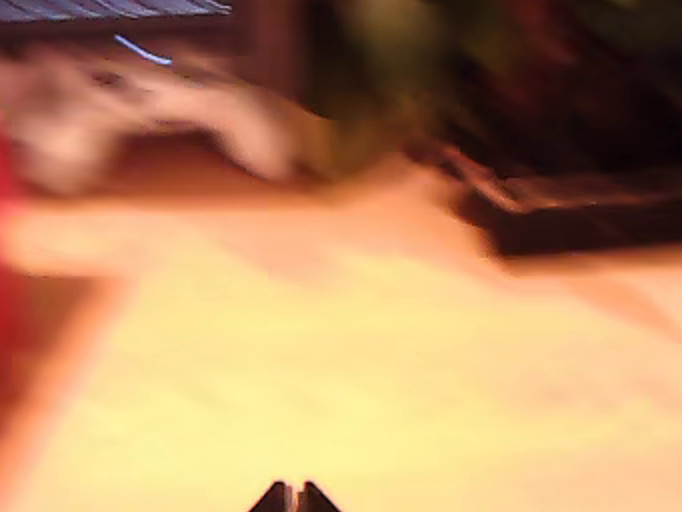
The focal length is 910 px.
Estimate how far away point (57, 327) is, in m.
0.414
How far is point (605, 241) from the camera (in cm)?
44.4
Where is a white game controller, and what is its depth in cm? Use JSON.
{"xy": [111, 101], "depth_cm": 54.4}
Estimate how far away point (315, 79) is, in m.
0.494
